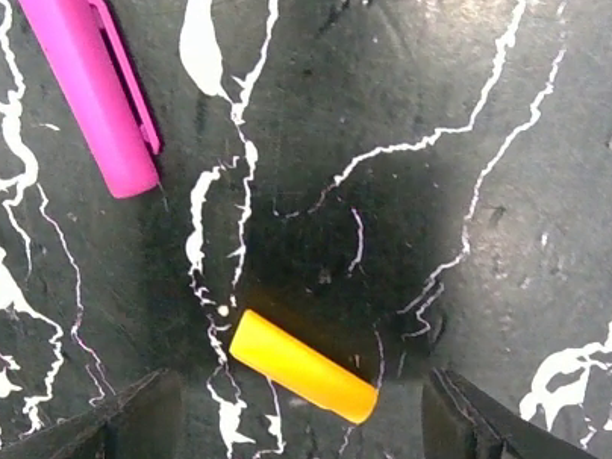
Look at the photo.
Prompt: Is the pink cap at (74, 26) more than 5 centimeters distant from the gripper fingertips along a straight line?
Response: yes

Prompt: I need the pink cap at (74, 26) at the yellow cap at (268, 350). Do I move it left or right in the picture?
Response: right

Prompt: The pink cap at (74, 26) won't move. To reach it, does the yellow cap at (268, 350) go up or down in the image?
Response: up

